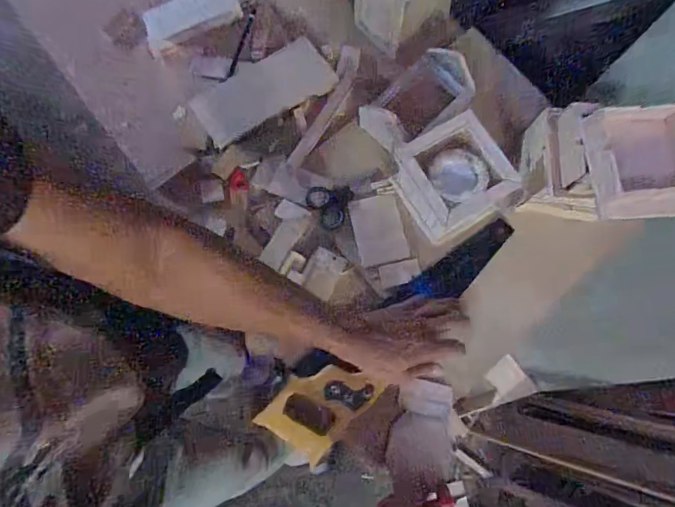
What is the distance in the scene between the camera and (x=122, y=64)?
65.0 cm

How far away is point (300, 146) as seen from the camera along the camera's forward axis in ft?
2.00

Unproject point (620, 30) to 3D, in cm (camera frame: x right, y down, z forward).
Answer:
(37.0, -29.1, 53.4)

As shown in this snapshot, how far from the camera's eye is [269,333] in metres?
0.54

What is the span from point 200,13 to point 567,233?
0.61 meters

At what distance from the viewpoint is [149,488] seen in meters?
0.47

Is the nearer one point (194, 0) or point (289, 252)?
point (289, 252)

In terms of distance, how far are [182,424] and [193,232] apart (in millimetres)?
226

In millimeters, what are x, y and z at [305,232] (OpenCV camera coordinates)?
(-43, -28, 583)

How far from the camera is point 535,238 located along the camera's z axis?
0.59 metres

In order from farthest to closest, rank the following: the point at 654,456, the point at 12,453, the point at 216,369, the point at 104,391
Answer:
the point at 654,456 > the point at 216,369 > the point at 104,391 > the point at 12,453

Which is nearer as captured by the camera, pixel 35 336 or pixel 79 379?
pixel 35 336

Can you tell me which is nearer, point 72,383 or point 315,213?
point 72,383

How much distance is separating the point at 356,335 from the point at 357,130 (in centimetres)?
28.6

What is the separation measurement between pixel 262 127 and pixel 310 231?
0.553 feet

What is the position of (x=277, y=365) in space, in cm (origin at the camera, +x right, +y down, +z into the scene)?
(-7.3, 14.1, 54.1)

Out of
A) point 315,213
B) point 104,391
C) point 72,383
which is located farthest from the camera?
point 315,213

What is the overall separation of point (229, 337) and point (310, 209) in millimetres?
197

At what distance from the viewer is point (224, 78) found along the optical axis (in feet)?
2.11

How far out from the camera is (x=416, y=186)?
520mm

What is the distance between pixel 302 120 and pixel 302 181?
91 millimetres

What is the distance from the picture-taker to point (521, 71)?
63.1 centimetres

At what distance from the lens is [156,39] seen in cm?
65.0
